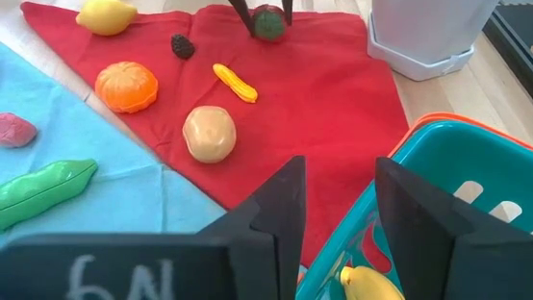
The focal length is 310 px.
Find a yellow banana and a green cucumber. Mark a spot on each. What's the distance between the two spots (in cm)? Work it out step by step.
Yellow banana: pixel (367, 285), depth ≈ 19.8 cm
Green cucumber: pixel (39, 189), depth ≈ 22.8 cm
Difference in the image plane ≈ 24.2 cm
Depth difference = 22.8 - 19.8 = 3.0 cm
Straight-line distance = sqrt(difference in the image plane^2 + depth difference^2) = sqrt(24.2^2 + 3.0^2) = 24.4 cm
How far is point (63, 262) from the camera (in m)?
0.035
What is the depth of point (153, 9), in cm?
41.2
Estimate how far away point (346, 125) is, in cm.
30.5
